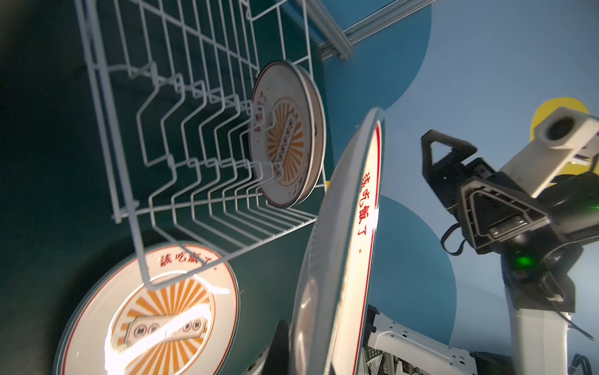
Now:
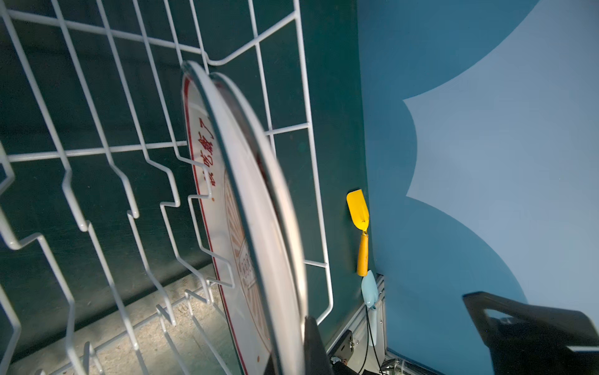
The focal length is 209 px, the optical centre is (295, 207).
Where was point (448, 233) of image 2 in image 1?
[391, 208]
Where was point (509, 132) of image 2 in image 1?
[414, 137]
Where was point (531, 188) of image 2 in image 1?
hidden
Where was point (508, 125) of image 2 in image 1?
[412, 133]
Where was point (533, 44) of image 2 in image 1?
[415, 91]
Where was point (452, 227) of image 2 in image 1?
[393, 203]
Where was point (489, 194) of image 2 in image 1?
[410, 176]
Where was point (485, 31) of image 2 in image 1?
[393, 84]
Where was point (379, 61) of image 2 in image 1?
[337, 98]
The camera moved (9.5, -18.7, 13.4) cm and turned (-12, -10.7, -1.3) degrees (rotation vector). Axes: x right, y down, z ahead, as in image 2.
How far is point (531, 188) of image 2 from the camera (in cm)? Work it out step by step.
In image 1: hidden, so can't triangulate
Depth ≈ 39.0 cm
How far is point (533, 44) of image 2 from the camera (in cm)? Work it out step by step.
In image 1: (415, 91)
Lens distortion: small, but non-square pixels can throw off triangulation
Depth ≈ 33.9 cm
